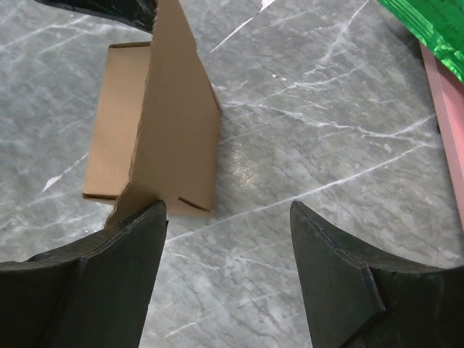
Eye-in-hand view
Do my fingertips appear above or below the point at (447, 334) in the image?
Above.
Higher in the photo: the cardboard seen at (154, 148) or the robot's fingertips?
The cardboard seen at (154, 148).
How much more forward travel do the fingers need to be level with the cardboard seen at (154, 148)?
1.7 centimetres.
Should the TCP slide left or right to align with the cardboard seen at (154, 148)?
Left.
